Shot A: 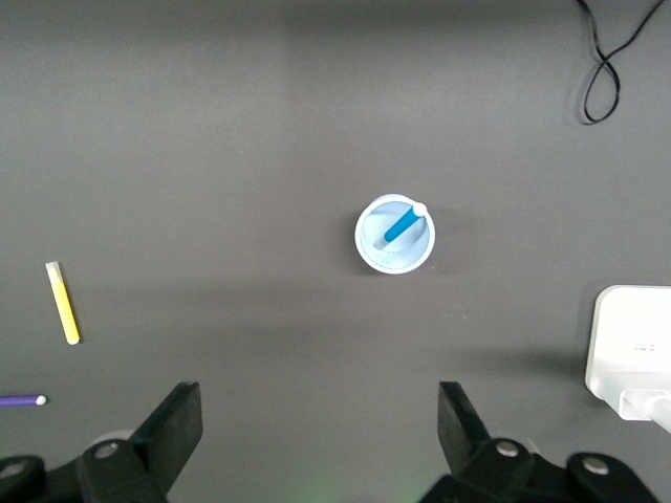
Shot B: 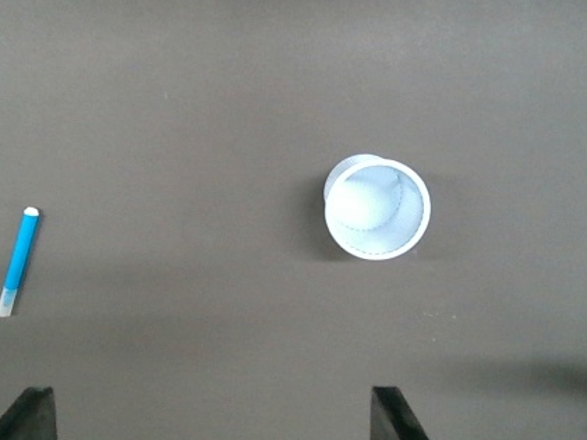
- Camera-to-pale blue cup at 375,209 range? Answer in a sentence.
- The pale blue cup at 375,209 is at a depth of 0.566 metres.
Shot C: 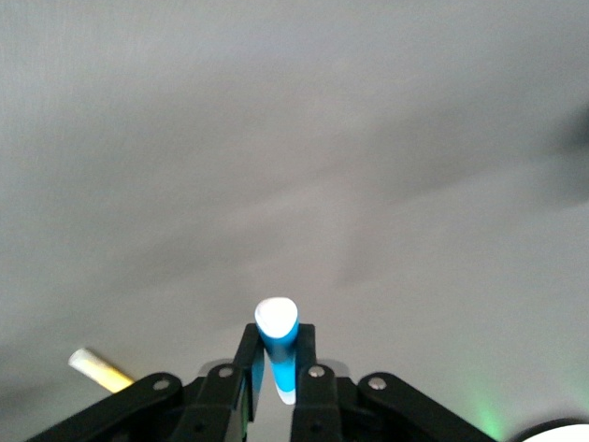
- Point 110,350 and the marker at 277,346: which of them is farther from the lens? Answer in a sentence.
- Measured from the camera, the farther of point 110,350 and the marker at 277,346 is point 110,350.
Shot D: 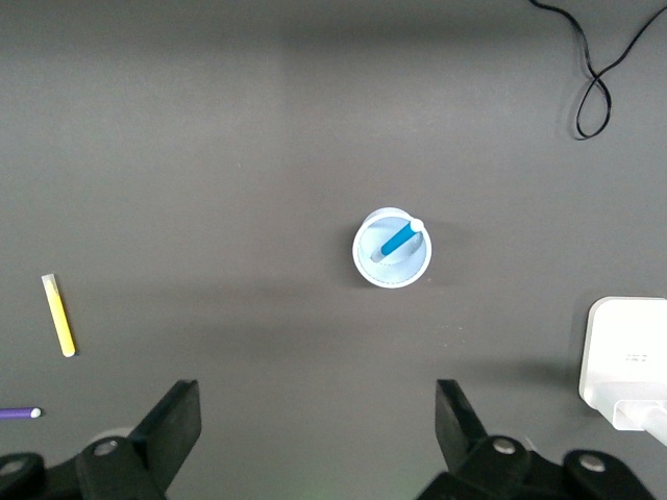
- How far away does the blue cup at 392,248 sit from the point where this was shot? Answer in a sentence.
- The camera's distance to the blue cup at 392,248 comes out to 0.500 metres.
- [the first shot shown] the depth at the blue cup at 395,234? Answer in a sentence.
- Looking through the camera, the blue cup at 395,234 is about 0.502 metres away.
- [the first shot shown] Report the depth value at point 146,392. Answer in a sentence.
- The z-distance from the camera to point 146,392 is 0.648 metres.
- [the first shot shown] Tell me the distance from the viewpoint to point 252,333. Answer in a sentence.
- Point 252,333 is at a depth of 0.612 metres.
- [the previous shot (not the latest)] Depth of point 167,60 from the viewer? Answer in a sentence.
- Point 167,60 has a depth from the camera of 0.204 metres.
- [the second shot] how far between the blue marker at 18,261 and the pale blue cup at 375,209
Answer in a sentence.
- The straight-line distance between the blue marker at 18,261 and the pale blue cup at 375,209 is 0.393 metres.
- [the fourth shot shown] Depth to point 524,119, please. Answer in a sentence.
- The camera sees point 524,119 at a depth of 0.522 metres.
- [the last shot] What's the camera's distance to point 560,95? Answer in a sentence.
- The camera sees point 560,95 at a depth of 0.513 metres.
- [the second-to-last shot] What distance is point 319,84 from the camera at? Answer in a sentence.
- From the lens, point 319,84 is about 0.219 metres away.
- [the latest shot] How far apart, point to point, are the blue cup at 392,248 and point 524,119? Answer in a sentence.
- The straight-line distance between the blue cup at 392,248 and point 524,119 is 0.245 metres.
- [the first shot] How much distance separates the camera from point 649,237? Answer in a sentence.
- The distance between the lens and point 649,237 is 0.538 metres.
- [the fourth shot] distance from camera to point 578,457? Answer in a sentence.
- The estimated depth of point 578,457 from the camera is 0.098 metres.
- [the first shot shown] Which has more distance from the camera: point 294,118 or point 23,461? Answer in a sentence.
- Out of point 23,461 and point 294,118, the one further from the camera is point 294,118.
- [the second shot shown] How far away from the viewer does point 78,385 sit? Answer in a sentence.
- Point 78,385 sits 0.612 metres from the camera.
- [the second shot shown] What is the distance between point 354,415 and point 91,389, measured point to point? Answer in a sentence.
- Point 354,415 and point 91,389 are 0.308 metres apart.
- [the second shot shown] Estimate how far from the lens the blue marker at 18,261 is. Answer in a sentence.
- The blue marker at 18,261 is at a depth of 0.572 metres.
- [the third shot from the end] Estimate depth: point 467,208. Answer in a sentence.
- The camera sees point 467,208 at a depth of 0.583 metres.
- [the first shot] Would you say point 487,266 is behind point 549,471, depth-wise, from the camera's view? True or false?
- True.
